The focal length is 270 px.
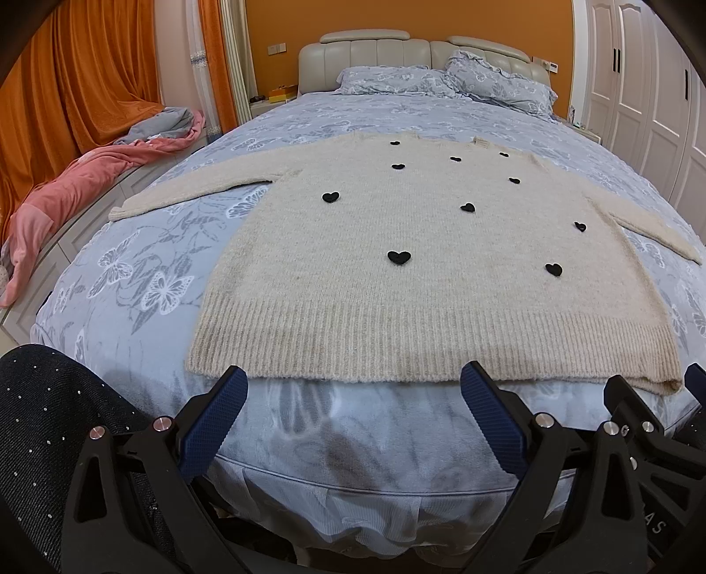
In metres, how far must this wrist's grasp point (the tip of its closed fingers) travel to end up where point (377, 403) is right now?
0.046

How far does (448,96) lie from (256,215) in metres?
1.465

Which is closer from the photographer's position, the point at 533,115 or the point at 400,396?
the point at 400,396

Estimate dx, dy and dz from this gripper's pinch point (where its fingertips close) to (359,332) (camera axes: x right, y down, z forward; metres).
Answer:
(0.005, -0.003, 0.053)

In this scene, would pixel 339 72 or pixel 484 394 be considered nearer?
pixel 484 394

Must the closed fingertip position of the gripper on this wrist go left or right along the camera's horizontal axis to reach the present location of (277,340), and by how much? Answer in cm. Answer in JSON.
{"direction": "left", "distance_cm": 5.2}

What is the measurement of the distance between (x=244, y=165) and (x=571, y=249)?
52.6cm

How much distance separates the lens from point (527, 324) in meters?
0.172

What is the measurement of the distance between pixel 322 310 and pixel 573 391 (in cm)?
20.1

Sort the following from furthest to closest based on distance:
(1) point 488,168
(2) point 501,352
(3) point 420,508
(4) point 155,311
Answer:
(1) point 488,168 → (4) point 155,311 → (2) point 501,352 → (3) point 420,508

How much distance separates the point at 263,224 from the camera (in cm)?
27.7

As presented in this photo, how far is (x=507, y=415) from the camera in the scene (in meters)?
0.070

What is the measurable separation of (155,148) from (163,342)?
155.3 cm

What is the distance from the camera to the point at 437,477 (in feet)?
0.401

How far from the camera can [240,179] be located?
0.394 meters

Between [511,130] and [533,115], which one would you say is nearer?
[511,130]

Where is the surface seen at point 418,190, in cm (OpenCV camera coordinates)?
(8.3, -11.9, 31.7)

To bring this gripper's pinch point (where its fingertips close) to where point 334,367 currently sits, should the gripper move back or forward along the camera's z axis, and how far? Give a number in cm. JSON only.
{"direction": "forward", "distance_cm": 3.7}

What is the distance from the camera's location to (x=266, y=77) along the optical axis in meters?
1.758

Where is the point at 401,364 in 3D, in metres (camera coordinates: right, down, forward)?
(0.031, 0.049, 0.165)

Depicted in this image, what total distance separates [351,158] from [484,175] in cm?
21.5

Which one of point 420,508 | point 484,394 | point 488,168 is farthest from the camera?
point 488,168

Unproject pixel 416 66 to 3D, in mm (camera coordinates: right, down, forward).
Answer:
(416, -1425, 1300)

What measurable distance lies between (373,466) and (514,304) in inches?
6.12

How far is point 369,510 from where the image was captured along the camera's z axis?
116 mm

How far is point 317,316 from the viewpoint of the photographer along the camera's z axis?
0.195 m

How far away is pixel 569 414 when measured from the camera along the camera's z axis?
0.127m
